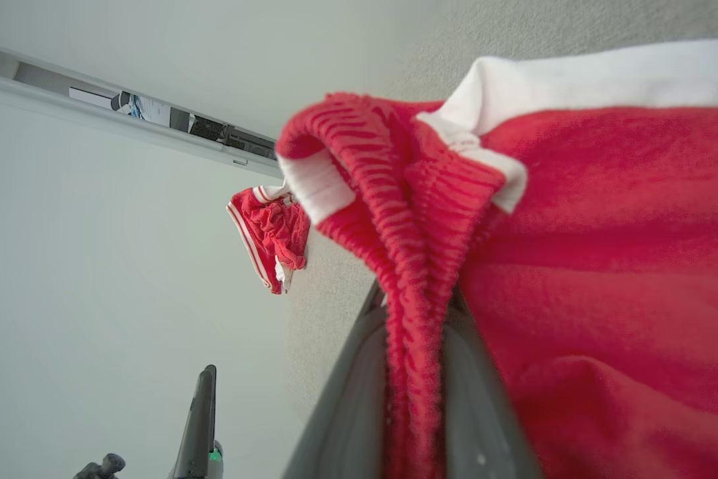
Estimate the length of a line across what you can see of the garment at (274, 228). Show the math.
True span ≈ 14.1 cm
Edges: (255, 186), (293, 269)
Apparent span = √((293 - 255)² + (269 - 186)²) = 91 px
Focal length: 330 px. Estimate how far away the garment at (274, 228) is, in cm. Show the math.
Distance from the camera = focal length × true span / apparent span = 330 × 14.1 / 91 = 51.1 cm
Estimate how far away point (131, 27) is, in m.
0.755
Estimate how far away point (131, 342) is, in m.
0.774
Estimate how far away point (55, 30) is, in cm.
77.4
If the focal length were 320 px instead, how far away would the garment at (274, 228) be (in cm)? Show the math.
Distance from the camera = focal length × true span / apparent span = 320 × 14.1 / 91 = 49.6 cm
